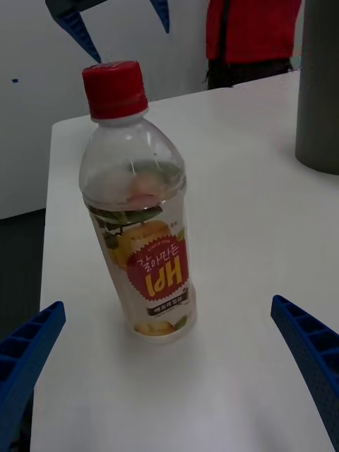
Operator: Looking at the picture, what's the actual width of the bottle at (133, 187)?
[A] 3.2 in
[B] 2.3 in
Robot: B
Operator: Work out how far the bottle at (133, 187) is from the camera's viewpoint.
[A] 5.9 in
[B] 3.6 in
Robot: A
